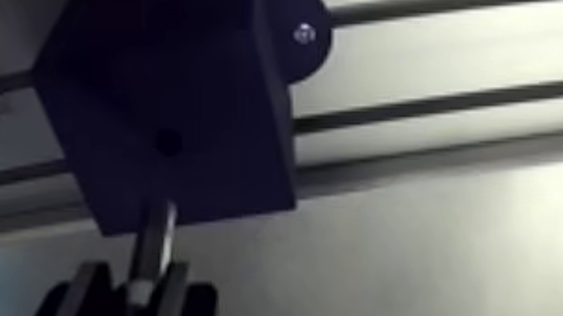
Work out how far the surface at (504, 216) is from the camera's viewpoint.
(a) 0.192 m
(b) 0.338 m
(b) 0.338 m

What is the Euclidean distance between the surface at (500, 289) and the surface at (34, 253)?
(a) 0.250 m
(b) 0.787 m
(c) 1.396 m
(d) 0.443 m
(a) 0.250 m

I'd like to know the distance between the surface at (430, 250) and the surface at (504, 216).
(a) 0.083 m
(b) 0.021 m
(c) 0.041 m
(c) 0.041 m

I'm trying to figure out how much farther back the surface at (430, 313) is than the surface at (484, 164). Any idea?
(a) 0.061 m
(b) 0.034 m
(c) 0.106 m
(a) 0.061 m

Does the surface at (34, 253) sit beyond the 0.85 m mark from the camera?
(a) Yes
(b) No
(b) No

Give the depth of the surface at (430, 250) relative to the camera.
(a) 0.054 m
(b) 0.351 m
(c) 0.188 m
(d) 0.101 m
(b) 0.351 m

